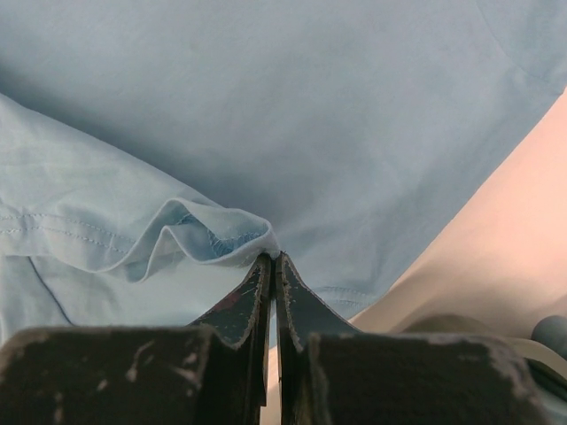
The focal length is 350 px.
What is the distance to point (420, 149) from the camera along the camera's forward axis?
0.21 m

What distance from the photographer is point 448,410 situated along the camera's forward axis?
30 mm

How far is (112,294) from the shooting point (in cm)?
20.0

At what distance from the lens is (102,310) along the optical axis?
20.1 centimetres

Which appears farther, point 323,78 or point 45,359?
point 323,78

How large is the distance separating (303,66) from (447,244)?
15.0 cm

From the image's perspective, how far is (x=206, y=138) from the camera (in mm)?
190

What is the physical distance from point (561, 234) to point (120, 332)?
300 millimetres

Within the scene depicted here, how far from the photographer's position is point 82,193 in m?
0.18

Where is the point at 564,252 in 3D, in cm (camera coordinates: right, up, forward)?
(20.5, -2.7, 25.0)

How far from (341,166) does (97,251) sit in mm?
144

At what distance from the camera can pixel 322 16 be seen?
0.18 meters

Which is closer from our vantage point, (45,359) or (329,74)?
(45,359)

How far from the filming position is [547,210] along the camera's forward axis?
23.6 cm

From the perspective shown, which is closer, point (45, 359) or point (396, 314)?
point (45, 359)

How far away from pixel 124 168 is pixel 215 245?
2.39 inches

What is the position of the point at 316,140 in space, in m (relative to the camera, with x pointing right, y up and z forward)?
(0.019, 0.043, 0.200)
